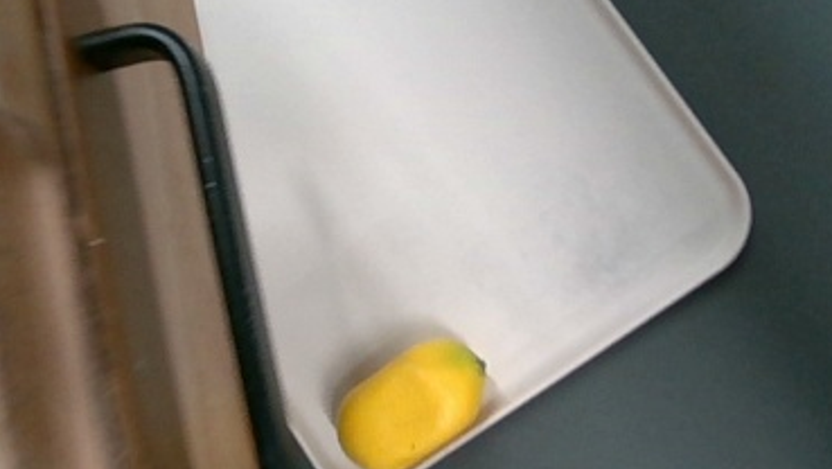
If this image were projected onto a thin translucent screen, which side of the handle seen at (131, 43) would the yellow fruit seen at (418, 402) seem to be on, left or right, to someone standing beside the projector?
right
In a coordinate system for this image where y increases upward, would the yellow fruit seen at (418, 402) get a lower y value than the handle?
yes
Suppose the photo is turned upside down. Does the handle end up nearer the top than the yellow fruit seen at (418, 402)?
no
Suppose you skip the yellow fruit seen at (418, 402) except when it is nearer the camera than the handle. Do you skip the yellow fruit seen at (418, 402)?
yes
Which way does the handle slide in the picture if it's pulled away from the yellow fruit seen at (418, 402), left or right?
left
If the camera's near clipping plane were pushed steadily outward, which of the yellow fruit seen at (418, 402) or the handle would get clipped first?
the handle
